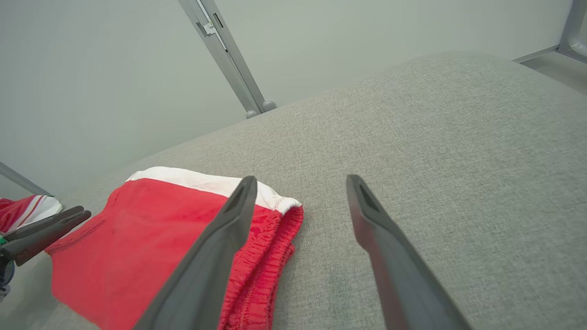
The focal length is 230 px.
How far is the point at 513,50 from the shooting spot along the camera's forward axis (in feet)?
2.083

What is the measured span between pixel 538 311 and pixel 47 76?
985 millimetres

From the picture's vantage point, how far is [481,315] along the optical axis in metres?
0.113

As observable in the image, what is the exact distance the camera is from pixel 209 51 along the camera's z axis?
57.3 centimetres

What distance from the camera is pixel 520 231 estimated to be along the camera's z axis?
13.3cm

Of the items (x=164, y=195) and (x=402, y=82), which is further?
(x=402, y=82)

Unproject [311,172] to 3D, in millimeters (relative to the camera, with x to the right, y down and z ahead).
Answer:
(17, 8, 226)

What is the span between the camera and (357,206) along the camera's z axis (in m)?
0.086

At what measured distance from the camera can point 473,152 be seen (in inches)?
7.18

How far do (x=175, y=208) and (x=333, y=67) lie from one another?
0.565 metres

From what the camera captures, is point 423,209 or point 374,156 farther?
point 374,156

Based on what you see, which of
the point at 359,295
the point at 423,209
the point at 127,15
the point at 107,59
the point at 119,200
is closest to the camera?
the point at 359,295

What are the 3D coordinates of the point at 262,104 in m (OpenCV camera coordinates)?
(-0.100, -0.186, 0.694)

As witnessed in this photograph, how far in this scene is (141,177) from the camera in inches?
11.66

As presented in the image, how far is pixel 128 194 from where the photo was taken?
0.280 m

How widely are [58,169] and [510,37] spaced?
1.550 m

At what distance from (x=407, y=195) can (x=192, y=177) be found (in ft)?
0.756

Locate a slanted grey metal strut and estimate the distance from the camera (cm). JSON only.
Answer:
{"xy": [229, 60], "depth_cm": 59.7}
